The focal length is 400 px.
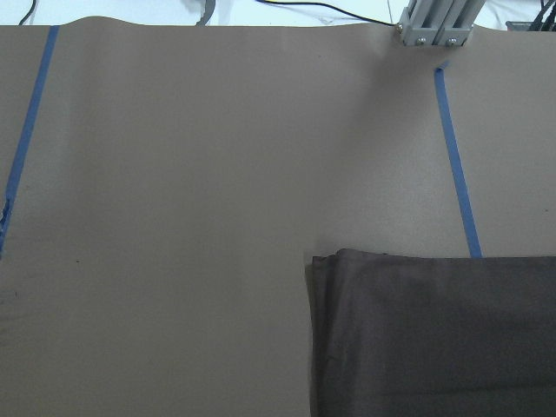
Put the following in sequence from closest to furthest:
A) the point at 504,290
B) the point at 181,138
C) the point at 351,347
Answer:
the point at 351,347
the point at 504,290
the point at 181,138

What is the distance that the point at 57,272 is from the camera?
1.070 feet

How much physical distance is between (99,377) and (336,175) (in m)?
0.251

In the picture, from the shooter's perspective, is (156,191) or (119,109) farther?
(119,109)

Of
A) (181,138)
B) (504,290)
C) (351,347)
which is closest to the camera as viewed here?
(351,347)

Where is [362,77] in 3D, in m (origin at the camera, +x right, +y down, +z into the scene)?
(0.086, -0.136, 0.413)

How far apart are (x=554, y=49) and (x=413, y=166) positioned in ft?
0.750

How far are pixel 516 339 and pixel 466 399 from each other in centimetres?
6.4

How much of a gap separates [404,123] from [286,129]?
0.115 meters

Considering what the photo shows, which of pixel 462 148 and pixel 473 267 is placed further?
pixel 462 148

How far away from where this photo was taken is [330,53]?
0.424 meters

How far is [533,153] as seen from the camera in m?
0.384

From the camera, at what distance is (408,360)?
306mm

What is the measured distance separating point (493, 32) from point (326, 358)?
0.390 meters

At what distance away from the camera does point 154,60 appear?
1.355 ft

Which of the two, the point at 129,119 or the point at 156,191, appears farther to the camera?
the point at 129,119

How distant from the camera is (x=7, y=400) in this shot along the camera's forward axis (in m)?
0.289

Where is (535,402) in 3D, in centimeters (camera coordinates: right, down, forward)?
(19.1, 14.2, 29.8)

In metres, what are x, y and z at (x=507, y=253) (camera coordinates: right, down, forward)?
(0.196, 0.036, 0.344)

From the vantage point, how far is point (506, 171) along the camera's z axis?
376 millimetres

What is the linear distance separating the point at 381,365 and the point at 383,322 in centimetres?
3.2

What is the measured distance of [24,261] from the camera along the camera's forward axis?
329 mm

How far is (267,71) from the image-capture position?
0.412 m
